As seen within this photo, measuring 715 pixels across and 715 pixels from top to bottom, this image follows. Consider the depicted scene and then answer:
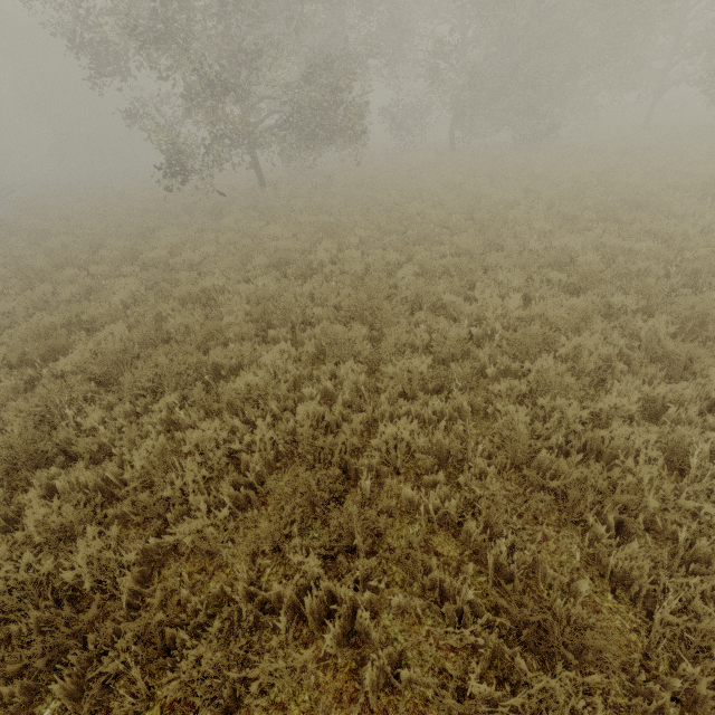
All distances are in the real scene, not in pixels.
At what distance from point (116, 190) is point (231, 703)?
34.9 m

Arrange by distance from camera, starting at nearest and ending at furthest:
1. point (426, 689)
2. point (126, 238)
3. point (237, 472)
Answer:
point (426, 689)
point (237, 472)
point (126, 238)

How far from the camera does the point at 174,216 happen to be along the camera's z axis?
16.1m

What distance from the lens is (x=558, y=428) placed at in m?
4.12

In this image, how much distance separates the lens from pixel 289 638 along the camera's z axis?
2.67 m

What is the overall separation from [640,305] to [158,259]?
11.7m

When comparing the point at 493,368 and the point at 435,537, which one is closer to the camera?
the point at 435,537

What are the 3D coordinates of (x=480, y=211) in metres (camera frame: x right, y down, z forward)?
(3.74, -4.41, 10.82)

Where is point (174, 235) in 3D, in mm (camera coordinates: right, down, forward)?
(-6942, -4649, 13586)

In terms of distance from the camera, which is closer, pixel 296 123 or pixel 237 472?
pixel 237 472

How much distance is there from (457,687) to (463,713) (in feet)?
0.43

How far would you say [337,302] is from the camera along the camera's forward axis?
7.30 meters

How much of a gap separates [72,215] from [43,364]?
17007mm

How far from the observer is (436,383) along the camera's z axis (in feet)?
16.2

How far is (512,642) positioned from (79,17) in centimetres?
2477

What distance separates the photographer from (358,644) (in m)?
2.78

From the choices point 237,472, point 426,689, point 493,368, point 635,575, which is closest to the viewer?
point 426,689

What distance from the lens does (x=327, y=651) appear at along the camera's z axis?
2.76 m

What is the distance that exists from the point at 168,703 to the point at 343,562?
1545 mm

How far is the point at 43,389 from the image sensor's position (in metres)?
5.00

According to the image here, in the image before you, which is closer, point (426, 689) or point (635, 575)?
point (426, 689)

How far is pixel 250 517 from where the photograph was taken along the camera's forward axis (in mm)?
3689
